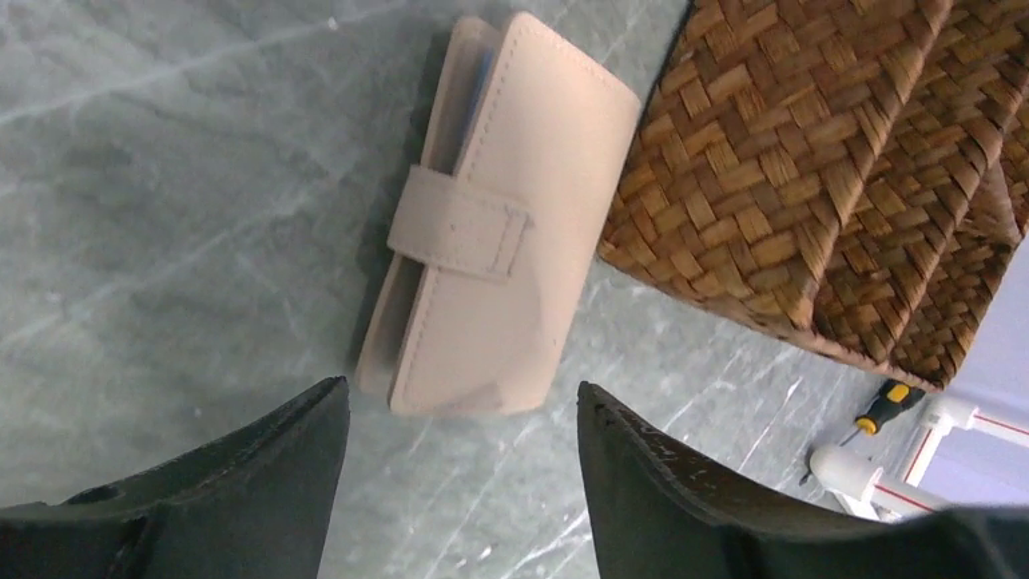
The distance between the camera and the beige wallet comes out to 14.8 cm.
The span of the beige wallet along its longest direction is 10.3 cm.
